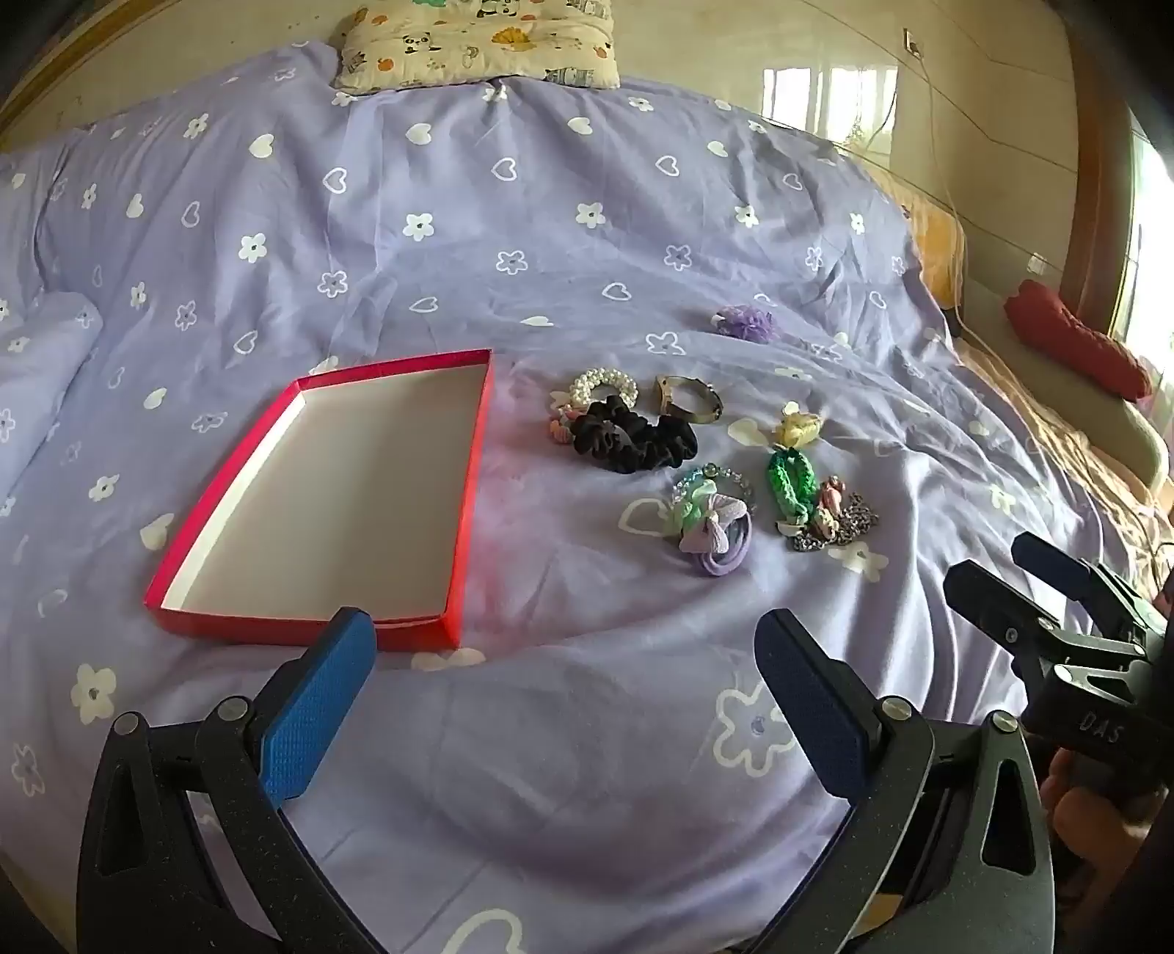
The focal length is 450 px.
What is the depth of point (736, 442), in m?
0.34
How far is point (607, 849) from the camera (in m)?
0.12
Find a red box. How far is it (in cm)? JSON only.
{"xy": [344, 498], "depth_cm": 28.8}
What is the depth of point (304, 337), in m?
0.46
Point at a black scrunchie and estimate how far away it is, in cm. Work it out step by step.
Location: (609, 432)
Opposite edges: (576, 418), (687, 459)
Apparent size = √((687 - 576)² + (459 - 418)²) = 118 px
Physical size ≈ 8.1 cm
Distance from the camera = focal length × physical size / apparent size = 450 × 8.1 / 118 = 30.9 cm
